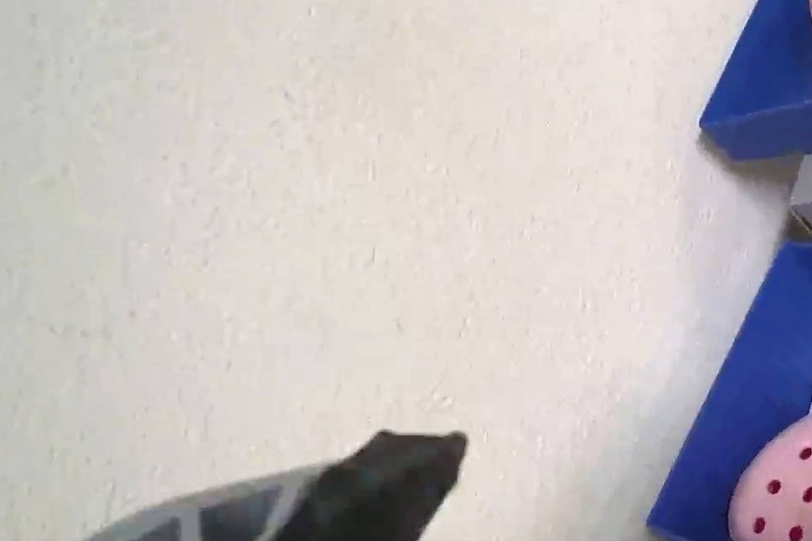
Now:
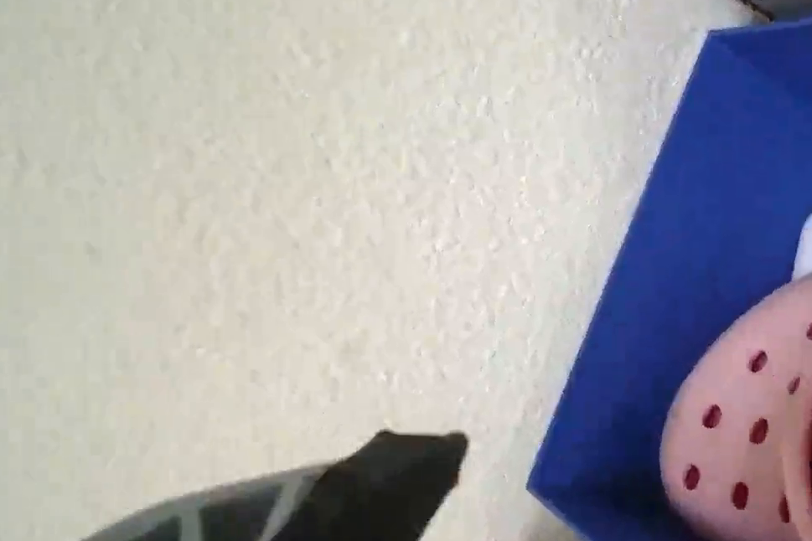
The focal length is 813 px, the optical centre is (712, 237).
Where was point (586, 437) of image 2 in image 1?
[685, 495]
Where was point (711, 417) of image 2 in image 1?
[773, 487]
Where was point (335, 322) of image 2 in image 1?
[522, 399]
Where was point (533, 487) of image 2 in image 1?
[650, 524]
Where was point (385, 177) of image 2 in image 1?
[568, 306]
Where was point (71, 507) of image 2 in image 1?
hidden
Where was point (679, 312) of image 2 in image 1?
[747, 421]
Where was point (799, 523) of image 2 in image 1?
out of view
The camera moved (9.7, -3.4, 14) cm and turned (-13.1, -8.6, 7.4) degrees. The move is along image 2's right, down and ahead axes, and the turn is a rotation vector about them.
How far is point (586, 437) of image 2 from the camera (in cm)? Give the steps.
Match in image 1: (685, 495)
Lens distortion: small
Corrected for the turn = (685, 495) rotated by (13.1, 8.6, -7.4) degrees = (827, 296)
Parallax in x = 827 - 586 = 241 px
Pixels from centre = 827 - 712 = 115 px
Depth = (focal length × move right - pixels from centre × move ahead) / parallax = (813 × 9.7 - 115 × 14) / 241 = (7886.1 - 1610) / 241 = 6276.1 / 241 = 26.0 cm
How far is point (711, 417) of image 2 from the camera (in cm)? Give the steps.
Match in image 1: (773, 487)
Lens distortion: small
Corrected for the turn = (773, 487) rotated by (13.1, 8.6, -7.4) degrees = (913, 280)
Parallax in x = 913 - 711 = 202 px
Pixels from centre = 913 - 712 = 201 px
Depth = (focal length × move right - pixels from centre × move ahead) / parallax = (813 × 9.7 - 201 × 14) / 202 = (7886.1 - 2814) / 202 = 5072.1 / 202 = 25.1 cm
